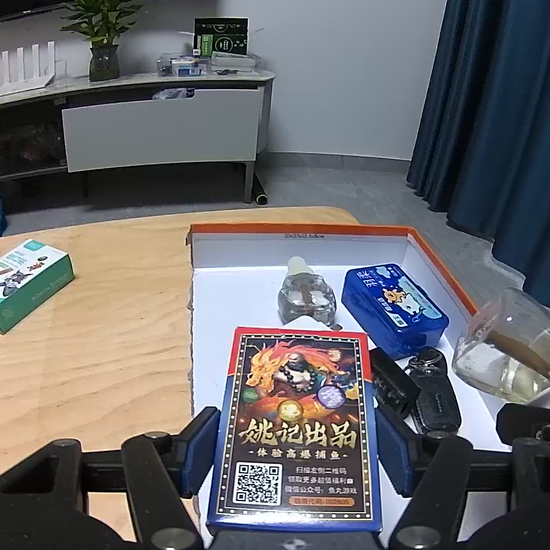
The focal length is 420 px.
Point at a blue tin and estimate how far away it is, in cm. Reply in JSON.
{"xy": [393, 308], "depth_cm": 32.9}
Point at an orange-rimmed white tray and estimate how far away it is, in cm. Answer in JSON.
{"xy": [299, 229], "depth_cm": 39.6}
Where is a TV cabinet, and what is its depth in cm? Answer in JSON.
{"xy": [132, 117], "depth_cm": 102.7}
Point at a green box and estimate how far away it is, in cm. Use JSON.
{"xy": [17, 282], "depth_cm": 30.9}
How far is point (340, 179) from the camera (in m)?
1.681
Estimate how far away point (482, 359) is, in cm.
15.7
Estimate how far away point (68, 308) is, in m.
0.337
